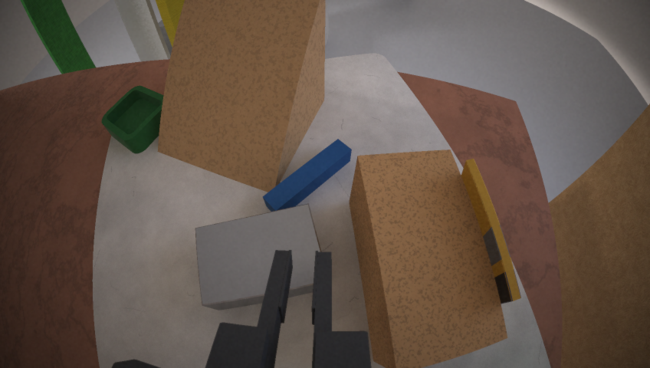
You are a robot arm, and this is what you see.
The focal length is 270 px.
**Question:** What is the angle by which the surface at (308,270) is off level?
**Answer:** 0 degrees.

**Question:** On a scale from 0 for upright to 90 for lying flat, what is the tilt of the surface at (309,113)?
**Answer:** 0 degrees.

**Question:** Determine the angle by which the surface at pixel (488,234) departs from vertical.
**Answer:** 15 degrees.

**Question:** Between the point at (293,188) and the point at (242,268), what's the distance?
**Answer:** 0.07 m.

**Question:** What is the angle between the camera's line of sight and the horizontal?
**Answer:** 59 degrees.

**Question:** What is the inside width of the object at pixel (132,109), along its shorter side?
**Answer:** 0.05 m.

